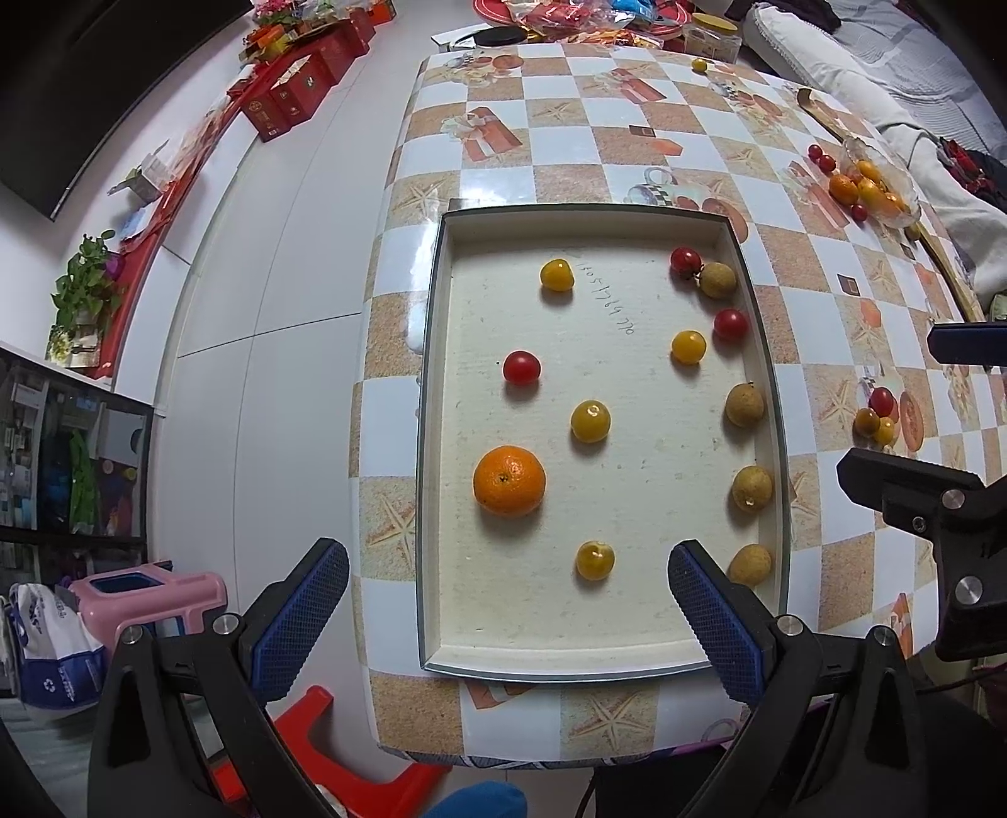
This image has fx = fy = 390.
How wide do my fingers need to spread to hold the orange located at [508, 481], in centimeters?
4 cm
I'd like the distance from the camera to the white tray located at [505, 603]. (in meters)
0.21 m
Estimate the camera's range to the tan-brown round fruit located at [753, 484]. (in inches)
8 in
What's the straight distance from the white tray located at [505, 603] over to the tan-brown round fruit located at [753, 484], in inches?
6 in
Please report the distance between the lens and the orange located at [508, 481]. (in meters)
0.20 m
